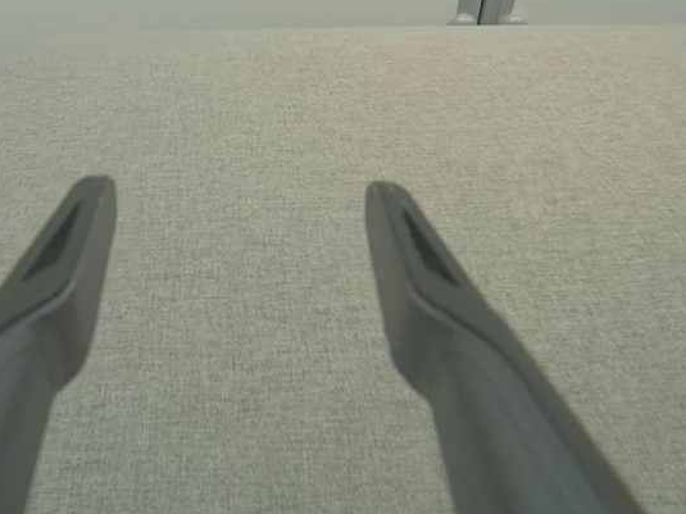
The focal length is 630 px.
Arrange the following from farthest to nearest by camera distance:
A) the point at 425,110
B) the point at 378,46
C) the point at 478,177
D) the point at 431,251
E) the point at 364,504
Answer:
the point at 378,46 > the point at 425,110 > the point at 478,177 > the point at 364,504 > the point at 431,251

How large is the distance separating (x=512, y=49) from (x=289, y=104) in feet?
0.585

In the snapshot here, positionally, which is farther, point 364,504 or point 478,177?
point 478,177

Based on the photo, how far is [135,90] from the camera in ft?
1.181

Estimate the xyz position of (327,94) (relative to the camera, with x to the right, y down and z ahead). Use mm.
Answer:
(-8, -96, 365)

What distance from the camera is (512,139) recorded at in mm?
340

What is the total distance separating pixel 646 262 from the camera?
0.923ft

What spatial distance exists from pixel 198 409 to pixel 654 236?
0.671 ft

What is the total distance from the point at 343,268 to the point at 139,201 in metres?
0.099

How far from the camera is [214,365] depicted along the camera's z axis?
224mm

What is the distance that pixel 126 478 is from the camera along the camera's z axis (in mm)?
195

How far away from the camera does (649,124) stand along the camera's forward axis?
1.192ft

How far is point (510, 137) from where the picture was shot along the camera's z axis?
34.2 centimetres

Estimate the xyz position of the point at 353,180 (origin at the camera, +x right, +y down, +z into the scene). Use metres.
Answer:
(0.005, -0.037, 0.304)

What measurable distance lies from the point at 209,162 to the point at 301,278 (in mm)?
90

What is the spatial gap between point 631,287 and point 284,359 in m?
0.140

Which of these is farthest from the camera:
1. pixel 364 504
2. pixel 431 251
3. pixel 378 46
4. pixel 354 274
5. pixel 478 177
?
pixel 378 46

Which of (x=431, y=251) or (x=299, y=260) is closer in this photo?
(x=431, y=251)

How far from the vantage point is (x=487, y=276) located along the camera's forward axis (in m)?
0.268

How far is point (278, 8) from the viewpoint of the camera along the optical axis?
2.600 ft

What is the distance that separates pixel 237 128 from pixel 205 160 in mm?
34

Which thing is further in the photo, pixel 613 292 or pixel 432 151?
pixel 432 151

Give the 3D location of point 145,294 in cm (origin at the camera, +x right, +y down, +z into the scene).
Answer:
(-7.7, 1.5, 24.2)
